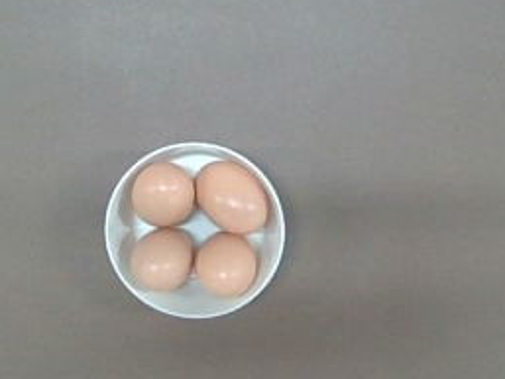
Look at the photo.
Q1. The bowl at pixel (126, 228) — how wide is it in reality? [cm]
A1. 12.1 cm.

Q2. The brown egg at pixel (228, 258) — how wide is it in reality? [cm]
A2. 4.1 cm.

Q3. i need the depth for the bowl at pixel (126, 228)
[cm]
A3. 52.2 cm.

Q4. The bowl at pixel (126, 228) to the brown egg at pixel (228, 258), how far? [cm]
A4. 7.4 cm.

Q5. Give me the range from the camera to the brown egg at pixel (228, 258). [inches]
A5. 20.0 in.

